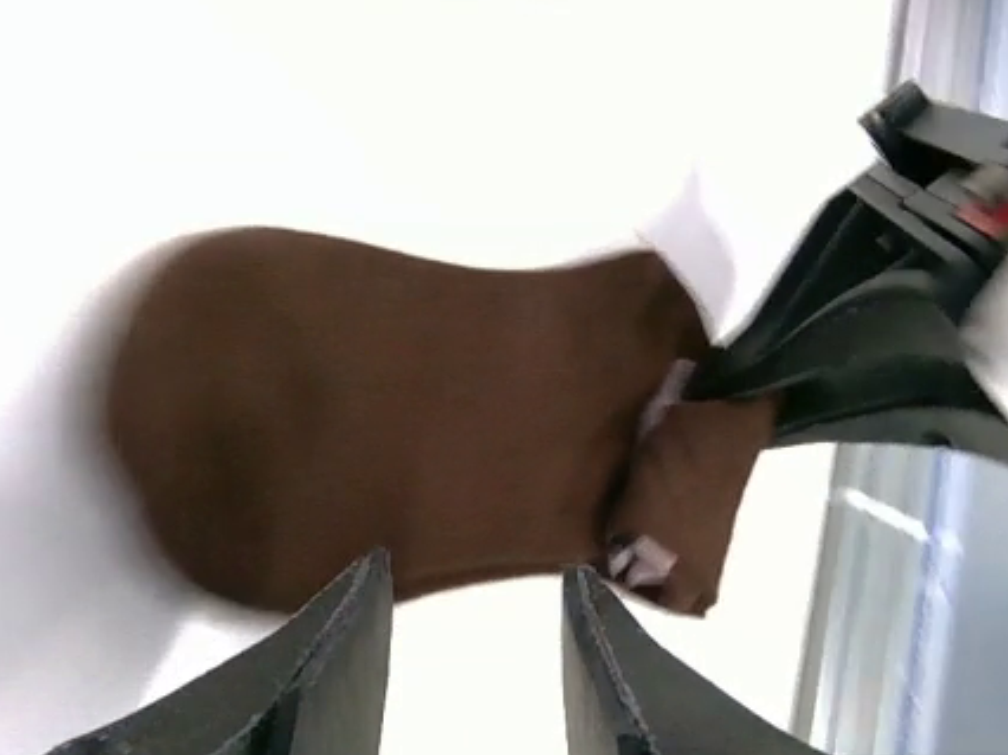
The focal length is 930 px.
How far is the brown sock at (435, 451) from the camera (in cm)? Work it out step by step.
Actual size ≈ 8.4 cm
Edges: (427, 592), (447, 264)
Size in pixels = √((447 − 427)² + (592 − 264)²) = 329 px
Distance from the camera = focal length × actual size / size in pixels = 930 × 8.4 / 329 = 23.7 cm
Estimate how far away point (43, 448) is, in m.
0.177
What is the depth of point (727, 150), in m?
0.318
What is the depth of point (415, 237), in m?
0.233
